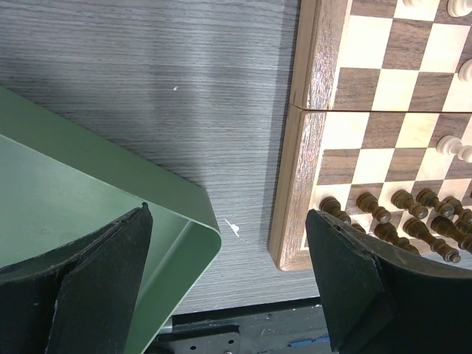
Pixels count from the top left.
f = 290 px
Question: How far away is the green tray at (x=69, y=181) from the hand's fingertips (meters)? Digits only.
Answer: 0.130

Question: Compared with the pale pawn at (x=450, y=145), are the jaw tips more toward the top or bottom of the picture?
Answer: Bottom.

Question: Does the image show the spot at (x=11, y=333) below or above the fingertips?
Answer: Below.

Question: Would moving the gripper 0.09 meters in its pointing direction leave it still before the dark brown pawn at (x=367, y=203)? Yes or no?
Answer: No.

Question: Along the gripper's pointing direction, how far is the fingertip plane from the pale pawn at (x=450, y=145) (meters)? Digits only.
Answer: 0.078

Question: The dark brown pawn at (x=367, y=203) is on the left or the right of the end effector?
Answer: right

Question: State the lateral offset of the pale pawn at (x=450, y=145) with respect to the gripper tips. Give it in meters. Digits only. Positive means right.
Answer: 0.169

